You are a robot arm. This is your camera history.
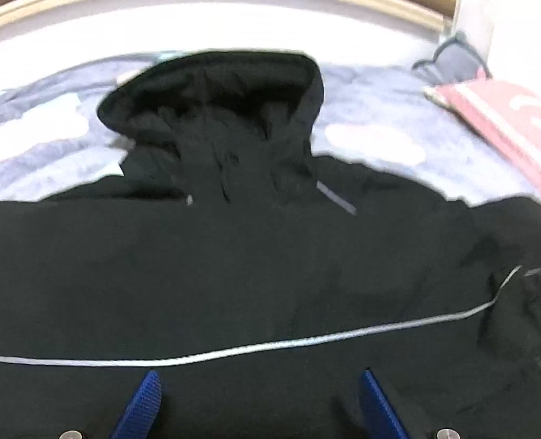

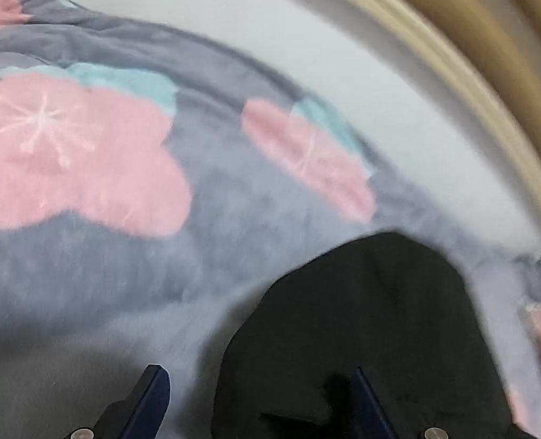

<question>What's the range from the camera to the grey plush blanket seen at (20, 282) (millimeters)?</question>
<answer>115 mm.</answer>
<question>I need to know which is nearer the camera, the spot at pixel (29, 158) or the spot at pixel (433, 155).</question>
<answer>The spot at pixel (29, 158).</answer>
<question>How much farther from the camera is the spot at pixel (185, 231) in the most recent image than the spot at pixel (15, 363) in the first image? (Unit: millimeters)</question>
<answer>77 mm.</answer>
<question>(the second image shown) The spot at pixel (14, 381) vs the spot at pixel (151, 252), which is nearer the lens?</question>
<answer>The spot at pixel (14, 381).</answer>
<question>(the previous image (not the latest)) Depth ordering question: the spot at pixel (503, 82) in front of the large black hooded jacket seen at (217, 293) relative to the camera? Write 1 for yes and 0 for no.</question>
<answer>0</answer>
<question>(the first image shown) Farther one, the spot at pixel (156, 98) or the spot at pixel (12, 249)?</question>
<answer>The spot at pixel (156, 98).</answer>
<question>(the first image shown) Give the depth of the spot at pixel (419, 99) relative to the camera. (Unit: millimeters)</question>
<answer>738 mm.</answer>
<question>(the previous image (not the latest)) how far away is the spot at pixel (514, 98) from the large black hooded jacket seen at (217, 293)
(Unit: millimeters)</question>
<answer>814 mm.</answer>
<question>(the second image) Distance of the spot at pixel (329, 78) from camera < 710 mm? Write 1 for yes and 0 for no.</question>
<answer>1</answer>
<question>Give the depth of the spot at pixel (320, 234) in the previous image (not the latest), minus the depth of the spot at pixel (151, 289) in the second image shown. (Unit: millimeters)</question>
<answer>95 mm.</answer>
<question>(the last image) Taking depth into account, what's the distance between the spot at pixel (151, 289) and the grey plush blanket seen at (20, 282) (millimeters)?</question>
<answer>71 mm.</answer>
